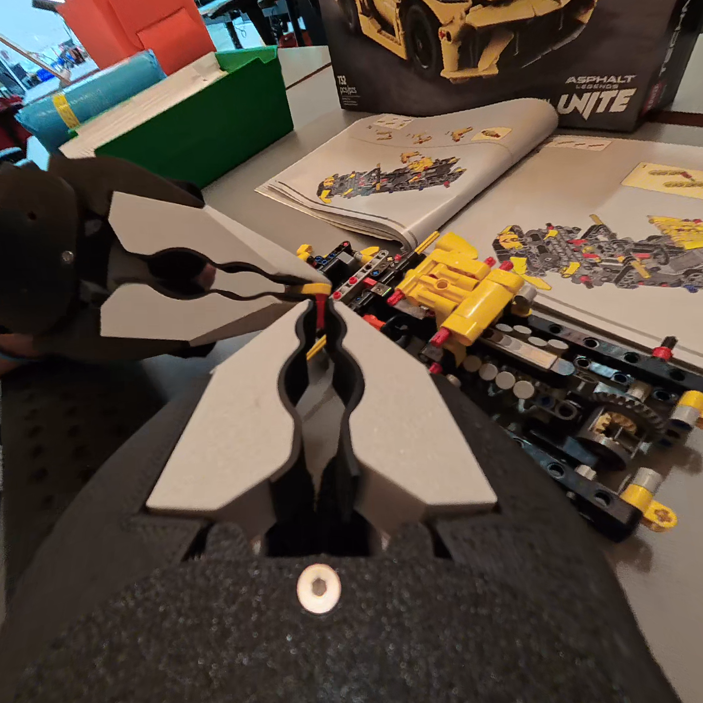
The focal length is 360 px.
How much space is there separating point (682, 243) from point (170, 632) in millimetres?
305

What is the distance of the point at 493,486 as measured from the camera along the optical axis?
0.070 metres

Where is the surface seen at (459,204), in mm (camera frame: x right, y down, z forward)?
(85, -118, 291)

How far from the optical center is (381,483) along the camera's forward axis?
0.227ft

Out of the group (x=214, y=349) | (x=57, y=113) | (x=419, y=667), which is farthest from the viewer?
(x=57, y=113)

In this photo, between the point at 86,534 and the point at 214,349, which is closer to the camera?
the point at 86,534

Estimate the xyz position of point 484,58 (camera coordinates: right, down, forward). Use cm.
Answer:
(12.8, -28.4, 35.0)

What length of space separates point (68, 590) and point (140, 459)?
0.077 feet

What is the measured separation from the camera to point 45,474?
20.6cm

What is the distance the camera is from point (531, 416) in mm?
172

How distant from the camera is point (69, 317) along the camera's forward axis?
0.151 m

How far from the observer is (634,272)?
0.737 feet

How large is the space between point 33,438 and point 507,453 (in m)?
0.289

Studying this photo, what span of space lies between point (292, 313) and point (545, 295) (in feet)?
0.582

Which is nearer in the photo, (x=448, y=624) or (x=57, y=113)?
(x=448, y=624)

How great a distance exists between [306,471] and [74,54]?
425.4 centimetres

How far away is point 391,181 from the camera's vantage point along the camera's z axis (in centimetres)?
35.0

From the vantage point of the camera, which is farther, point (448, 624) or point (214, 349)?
point (214, 349)

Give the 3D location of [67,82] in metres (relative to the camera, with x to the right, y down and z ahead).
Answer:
(-0.815, -0.772, 0.948)

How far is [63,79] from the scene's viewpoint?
932mm

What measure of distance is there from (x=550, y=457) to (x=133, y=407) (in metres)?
0.245

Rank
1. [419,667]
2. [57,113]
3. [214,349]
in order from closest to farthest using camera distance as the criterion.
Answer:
[419,667], [214,349], [57,113]

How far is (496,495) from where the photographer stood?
6.9cm
